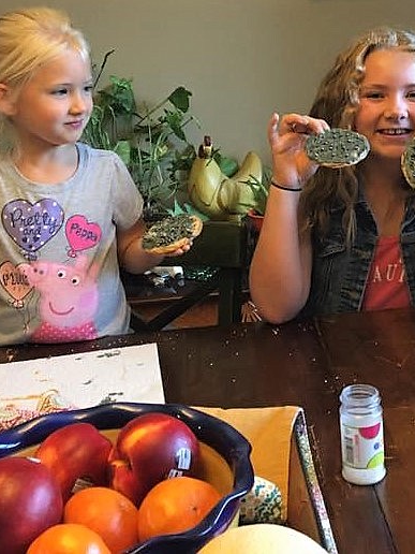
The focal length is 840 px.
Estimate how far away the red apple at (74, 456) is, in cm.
77.2
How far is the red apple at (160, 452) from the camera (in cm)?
75.0
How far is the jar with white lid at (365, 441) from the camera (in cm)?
97.4
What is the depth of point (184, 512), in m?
0.689
